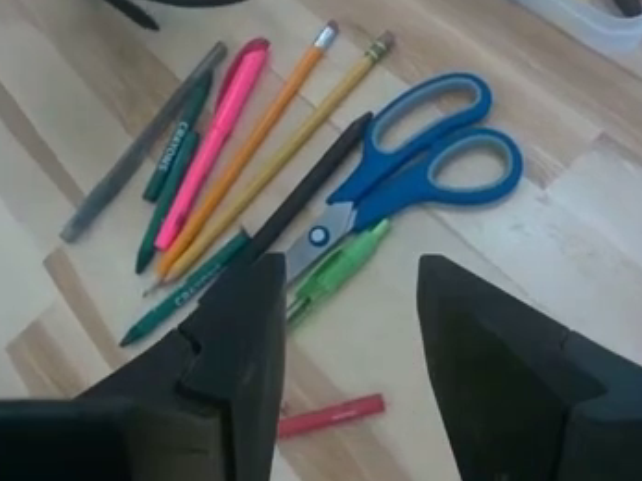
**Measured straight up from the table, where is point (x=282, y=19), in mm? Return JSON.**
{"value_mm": 0}

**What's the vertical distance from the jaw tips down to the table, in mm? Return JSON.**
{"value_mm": 188}

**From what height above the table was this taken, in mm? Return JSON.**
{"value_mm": 295}

